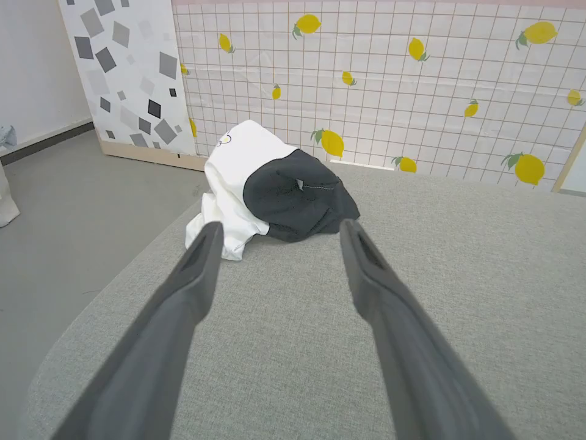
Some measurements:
[request] How far do you reckon pixel (58,401) is from pixel (30,76)? In centimeters, please. A rough figure will do. Tell me briefly.
[reply] Roughly 172 cm in a straight line.
[request] Does pixel (455,63) lie beyond 120 cm of the camera? (Y/N)
[reply] N.
[request] How far off is pixel (408,128) from pixel (146,220)? In centimeters, please. A rough figure will do. Tell me briefly.
[reply] About 90 cm.
[request] Pixel (146,220) — depth? In centimeters, please. A rough figure will do. Tell me briefly.
[reply] Maybe 98 cm.
[request] What's the distance from my viewpoint to pixel (417,274)? In centimeters, please. A rough figure will do. Tell me briefly.
[reply] Close to 31 cm.
